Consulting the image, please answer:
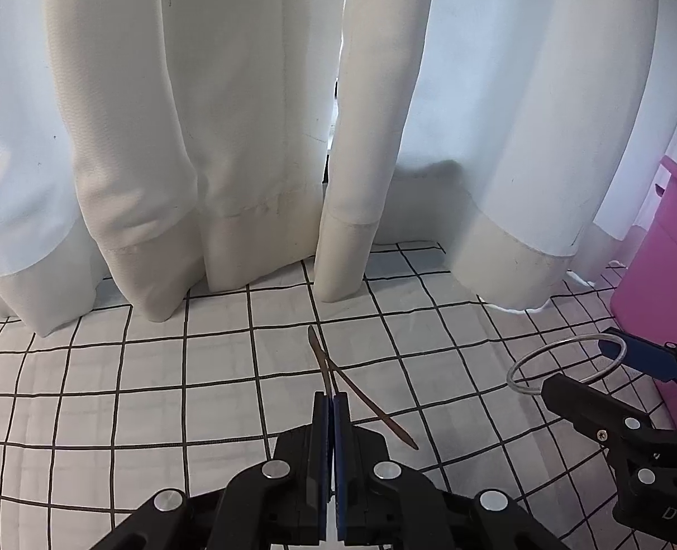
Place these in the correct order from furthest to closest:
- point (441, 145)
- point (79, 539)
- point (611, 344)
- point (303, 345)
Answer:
point (441, 145) → point (303, 345) → point (611, 344) → point (79, 539)

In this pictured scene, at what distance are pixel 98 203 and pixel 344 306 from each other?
0.184 m

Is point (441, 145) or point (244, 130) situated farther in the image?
point (441, 145)

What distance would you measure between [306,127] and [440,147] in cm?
12.5

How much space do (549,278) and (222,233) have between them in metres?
0.254

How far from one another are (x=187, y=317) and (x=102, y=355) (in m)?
0.071

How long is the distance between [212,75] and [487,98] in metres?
0.209

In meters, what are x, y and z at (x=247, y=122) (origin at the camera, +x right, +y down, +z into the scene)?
(-0.051, -0.089, 0.178)

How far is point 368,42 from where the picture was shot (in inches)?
5.56

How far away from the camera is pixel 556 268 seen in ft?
0.780

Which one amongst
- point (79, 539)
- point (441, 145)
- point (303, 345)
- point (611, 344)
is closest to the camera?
point (79, 539)

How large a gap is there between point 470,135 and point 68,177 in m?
0.307

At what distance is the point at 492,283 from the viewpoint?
26.3 cm

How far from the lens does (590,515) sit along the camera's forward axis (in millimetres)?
140

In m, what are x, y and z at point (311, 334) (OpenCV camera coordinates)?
(-0.018, 0.041, 0.231)

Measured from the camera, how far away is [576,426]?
104 mm

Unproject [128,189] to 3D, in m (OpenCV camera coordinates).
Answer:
(-0.117, -0.052, 0.163)

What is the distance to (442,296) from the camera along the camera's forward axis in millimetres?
275

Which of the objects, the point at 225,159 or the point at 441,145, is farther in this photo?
the point at 441,145

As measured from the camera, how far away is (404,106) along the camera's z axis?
168 mm

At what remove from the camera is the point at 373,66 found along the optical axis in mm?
148

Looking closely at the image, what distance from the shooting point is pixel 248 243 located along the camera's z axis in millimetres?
233
